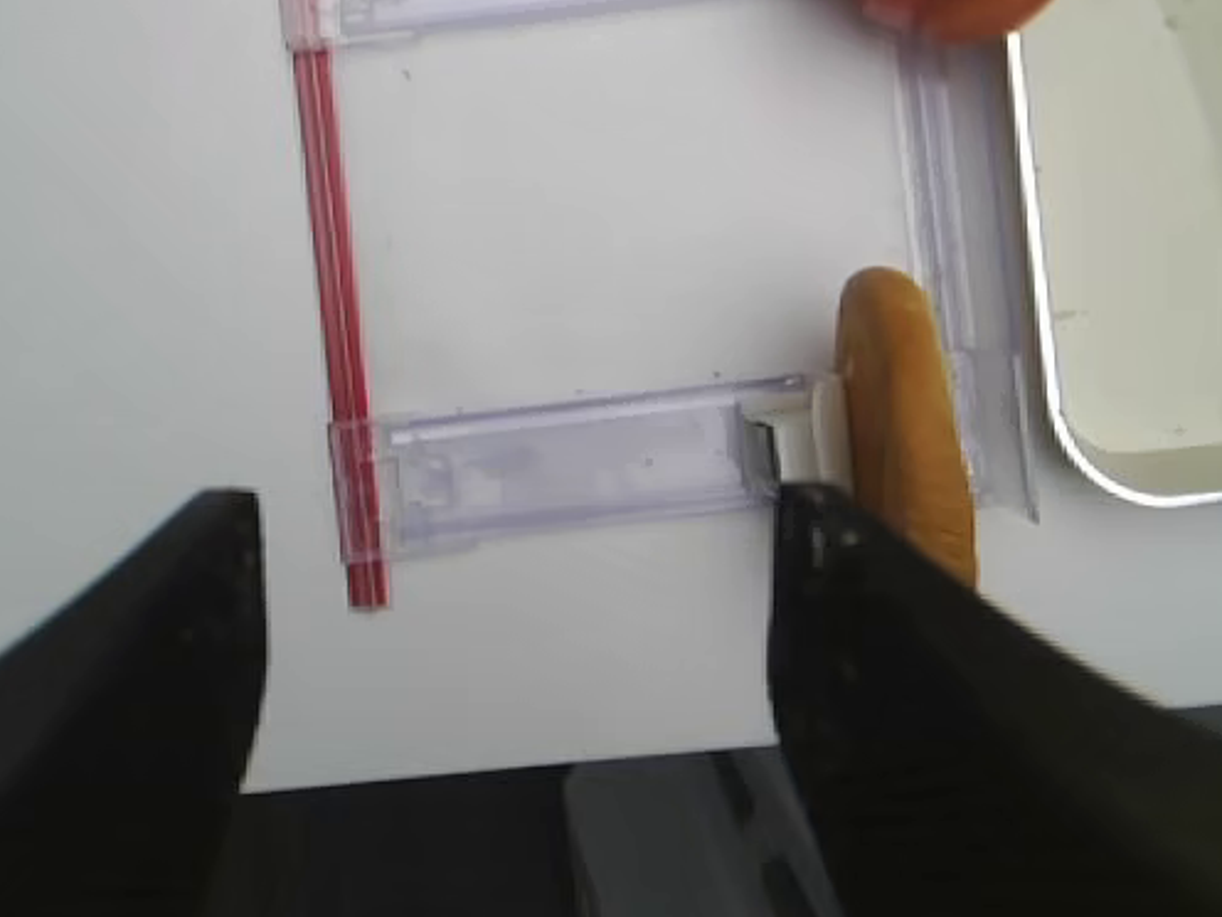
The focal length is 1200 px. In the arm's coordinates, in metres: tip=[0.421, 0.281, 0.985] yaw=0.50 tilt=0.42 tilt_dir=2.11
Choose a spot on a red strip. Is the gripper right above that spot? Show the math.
Red strip: pixel (363, 546)
Where the gripper would land: (520, 428)
Offset right in the picture ≈ -0.045 m
Offset up in the picture ≈ -0.031 m
Picture right, in the arm's axes = (cos(yaw), sin(yaw)) = (cos(0.50), sin(0.50)) = (0.878, 0.479)
Picture up, in the arm's axes = (-sin(yaw), cos(yaw)) = (-0.479, 0.878)
Move = offset right × picture right + offset up × picture up = -0.045 × (0.878, 0.479) + (-0.031) × (-0.479, 0.878) = (-0.025, -0.049) m
Target = tip + move = (0.421, 0.281) + (-0.025, -0.049) = (0.396, 0.232) m
Distance to move = √((-0.025)² + (-0.049)²) = 0.055 m
Lined up (within 0.02 m)? 0.055 ≥ 0.02, so no
